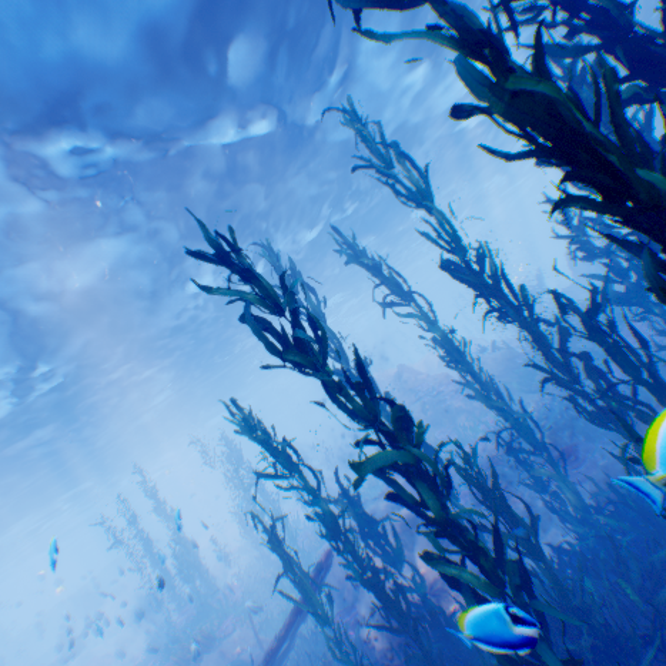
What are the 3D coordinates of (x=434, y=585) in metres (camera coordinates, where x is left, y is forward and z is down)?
(-1.99, 9.74, 5.06)

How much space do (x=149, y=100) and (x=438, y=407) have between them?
57.7 feet

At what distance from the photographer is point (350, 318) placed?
2222 inches

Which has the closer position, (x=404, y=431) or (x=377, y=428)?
(x=404, y=431)

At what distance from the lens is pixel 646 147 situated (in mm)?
3006

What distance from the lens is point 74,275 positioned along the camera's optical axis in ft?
43.5

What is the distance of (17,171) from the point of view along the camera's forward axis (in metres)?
8.98

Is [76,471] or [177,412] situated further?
[177,412]

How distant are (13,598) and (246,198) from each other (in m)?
90.3

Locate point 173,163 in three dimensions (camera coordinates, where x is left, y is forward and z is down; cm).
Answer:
(442, 1198, -470)

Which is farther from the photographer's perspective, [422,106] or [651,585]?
[422,106]

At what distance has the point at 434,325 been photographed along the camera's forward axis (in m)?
9.52

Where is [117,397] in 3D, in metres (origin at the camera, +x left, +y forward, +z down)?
(12.16, 24.94, 3.54)

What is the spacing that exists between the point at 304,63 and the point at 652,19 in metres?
14.2

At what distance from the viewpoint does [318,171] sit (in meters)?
18.1

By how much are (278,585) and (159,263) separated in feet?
47.3

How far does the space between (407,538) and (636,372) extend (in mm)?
7603

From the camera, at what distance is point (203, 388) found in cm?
3671

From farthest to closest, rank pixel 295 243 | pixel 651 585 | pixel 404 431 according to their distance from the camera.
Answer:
1. pixel 295 243
2. pixel 651 585
3. pixel 404 431

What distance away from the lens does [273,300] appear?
14.2ft

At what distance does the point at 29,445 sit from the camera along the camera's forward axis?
22340mm

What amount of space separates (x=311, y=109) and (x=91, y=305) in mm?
9994

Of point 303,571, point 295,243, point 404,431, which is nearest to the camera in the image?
point 404,431
